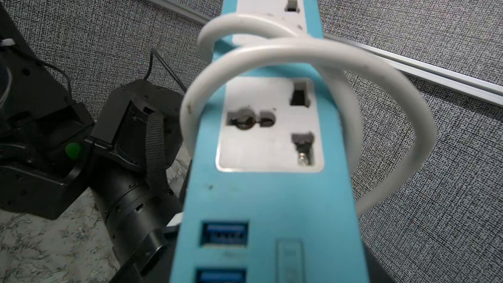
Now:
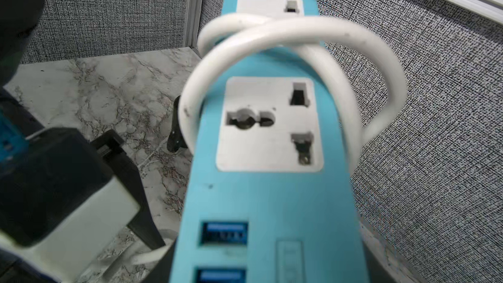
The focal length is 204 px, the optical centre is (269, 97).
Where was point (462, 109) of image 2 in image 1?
[465, 172]
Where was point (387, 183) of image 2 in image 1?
[408, 266]
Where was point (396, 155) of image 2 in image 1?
[415, 229]
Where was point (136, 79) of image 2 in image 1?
hidden
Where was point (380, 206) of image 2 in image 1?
out of view
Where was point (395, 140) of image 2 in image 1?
[410, 211]
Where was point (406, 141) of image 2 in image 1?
[421, 211]
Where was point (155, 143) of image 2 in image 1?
hidden
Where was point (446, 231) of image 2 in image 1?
out of view
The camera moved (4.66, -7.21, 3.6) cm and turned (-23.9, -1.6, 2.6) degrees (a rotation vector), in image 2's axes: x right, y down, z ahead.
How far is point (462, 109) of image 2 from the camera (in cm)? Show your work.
Match in image 1: (465, 172)
Lens distortion: small, but non-square pixels can throw off triangulation
Estimated depth ≈ 37.7 cm
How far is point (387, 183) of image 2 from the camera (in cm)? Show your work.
Match in image 1: (408, 266)
Lens distortion: small, but non-square pixels can throw off triangulation
Estimated depth ≈ 49.8 cm
